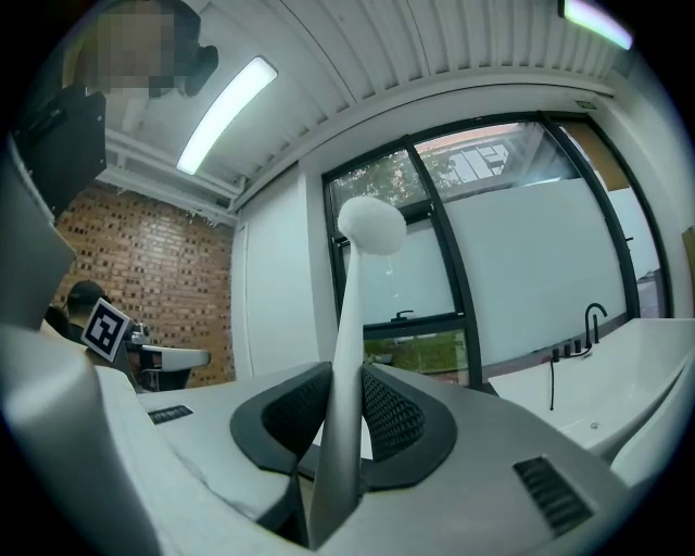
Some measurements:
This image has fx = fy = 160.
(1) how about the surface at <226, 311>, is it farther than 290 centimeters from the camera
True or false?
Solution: False
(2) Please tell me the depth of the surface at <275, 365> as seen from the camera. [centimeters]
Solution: 143.5 centimeters
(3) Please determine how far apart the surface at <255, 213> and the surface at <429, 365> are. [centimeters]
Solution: 284.4 centimeters
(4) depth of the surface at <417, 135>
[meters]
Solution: 1.543 meters
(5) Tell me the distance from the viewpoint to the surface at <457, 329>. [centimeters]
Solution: 108.4 centimeters
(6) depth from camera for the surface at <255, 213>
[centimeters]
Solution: 218.9 centimeters
